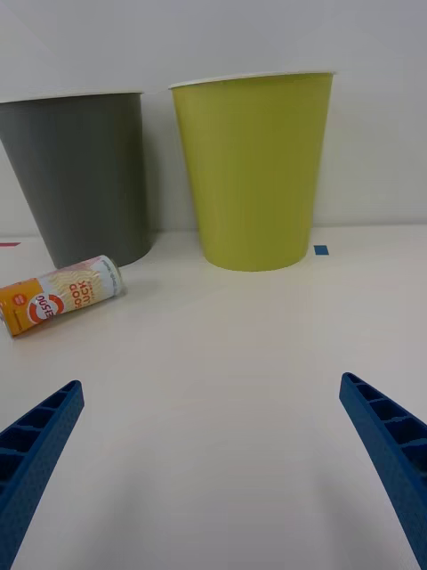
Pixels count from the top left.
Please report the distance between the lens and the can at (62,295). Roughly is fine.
38 centimeters
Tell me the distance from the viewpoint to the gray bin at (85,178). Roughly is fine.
44 centimeters
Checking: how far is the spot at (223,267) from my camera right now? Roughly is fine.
49 centimeters
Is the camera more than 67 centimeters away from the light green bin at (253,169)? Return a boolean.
False
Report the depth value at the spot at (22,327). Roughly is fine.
36 centimeters
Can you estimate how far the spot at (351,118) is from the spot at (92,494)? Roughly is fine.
56 centimeters
